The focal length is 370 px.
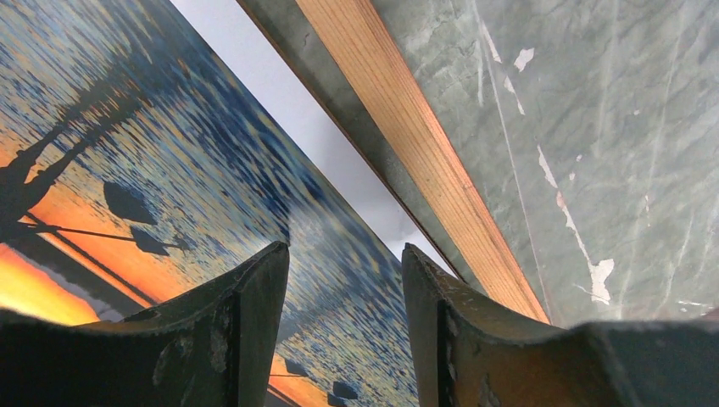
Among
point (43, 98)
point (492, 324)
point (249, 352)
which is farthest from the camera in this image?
point (43, 98)

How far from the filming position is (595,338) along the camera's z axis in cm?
3.4

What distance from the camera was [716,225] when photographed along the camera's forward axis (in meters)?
0.19

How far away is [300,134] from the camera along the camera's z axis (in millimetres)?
136

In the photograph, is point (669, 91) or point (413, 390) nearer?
point (669, 91)

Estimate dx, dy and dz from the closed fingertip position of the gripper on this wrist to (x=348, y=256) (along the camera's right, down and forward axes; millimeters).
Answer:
(1, 5, 14)

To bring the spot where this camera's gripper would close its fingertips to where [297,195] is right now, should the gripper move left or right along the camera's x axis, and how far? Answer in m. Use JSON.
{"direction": "left", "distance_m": 0.018}

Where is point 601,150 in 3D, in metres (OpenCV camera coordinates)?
(0.108, -0.025, 0.162)

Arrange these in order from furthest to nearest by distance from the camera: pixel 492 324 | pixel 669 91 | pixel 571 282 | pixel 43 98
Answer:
pixel 571 282 > pixel 669 91 > pixel 43 98 > pixel 492 324

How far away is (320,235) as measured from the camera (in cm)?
15.7

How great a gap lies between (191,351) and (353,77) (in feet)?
0.34

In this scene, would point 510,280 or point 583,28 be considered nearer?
point 583,28

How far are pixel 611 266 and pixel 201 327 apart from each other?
0.21 m

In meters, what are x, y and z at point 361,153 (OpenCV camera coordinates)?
(0.001, -0.021, 0.145)

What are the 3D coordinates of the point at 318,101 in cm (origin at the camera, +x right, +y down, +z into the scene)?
(-1.5, -3.8, 13.3)

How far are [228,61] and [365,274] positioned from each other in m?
0.10

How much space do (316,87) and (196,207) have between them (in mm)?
66

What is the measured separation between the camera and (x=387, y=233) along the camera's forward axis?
160mm

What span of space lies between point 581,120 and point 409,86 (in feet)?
0.26

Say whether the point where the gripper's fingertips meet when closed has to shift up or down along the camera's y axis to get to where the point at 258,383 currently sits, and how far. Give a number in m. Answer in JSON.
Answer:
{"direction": "down", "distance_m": 0.035}

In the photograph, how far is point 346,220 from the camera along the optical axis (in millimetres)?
155

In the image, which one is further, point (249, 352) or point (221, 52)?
point (221, 52)

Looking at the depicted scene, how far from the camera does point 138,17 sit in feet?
0.37

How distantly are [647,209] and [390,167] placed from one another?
135 mm

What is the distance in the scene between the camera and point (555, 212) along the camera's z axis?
17.3 centimetres

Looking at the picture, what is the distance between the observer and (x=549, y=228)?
177 millimetres

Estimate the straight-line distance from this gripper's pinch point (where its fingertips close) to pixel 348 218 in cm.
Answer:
1.3
